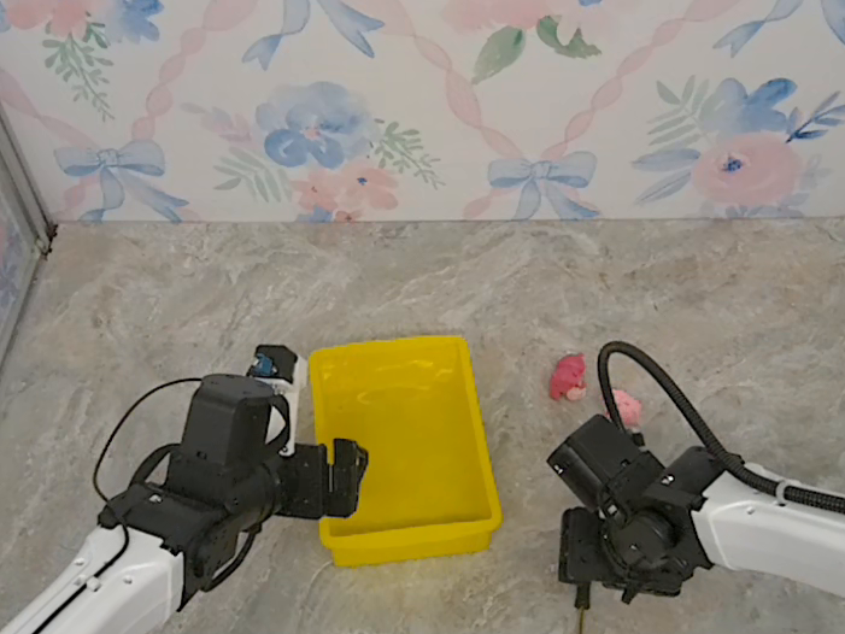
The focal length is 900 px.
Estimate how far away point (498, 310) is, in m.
1.146
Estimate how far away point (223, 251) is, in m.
1.201
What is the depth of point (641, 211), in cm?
124.3
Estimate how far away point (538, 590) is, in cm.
91.3
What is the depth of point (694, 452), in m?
0.681
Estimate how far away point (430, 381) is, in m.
1.062
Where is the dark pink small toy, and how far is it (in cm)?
(569, 380), 103.0 cm
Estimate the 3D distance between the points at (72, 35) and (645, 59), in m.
0.667
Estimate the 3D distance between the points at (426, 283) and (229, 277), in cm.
25.6
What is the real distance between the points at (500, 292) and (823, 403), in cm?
40.6
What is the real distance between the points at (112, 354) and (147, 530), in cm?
54.4
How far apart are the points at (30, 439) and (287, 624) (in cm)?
37.9
